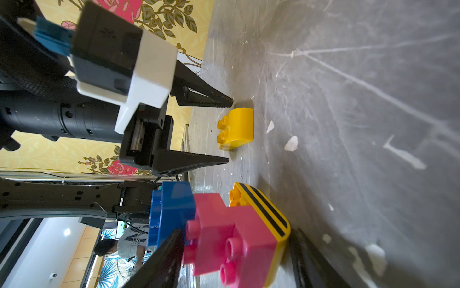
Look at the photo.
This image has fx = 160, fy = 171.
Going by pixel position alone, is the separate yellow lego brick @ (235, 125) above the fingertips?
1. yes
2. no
1
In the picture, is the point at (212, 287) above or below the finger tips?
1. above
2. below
2
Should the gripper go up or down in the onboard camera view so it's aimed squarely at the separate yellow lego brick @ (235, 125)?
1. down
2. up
2
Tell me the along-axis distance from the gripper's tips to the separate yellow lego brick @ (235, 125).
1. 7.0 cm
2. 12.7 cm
1
